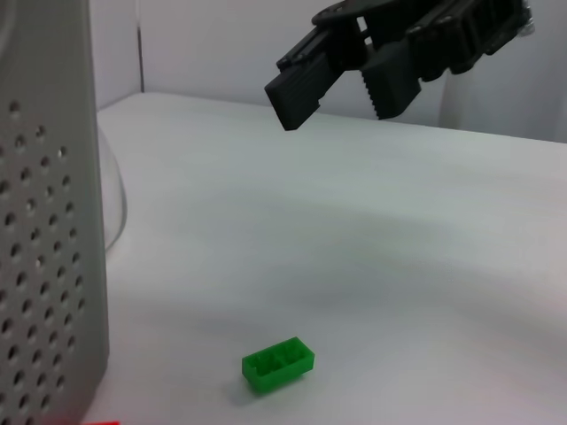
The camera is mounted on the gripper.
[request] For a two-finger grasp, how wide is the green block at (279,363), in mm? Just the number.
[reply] 19
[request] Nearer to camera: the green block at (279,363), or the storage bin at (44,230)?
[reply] storage bin
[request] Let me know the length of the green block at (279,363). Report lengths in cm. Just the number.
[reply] 3.4
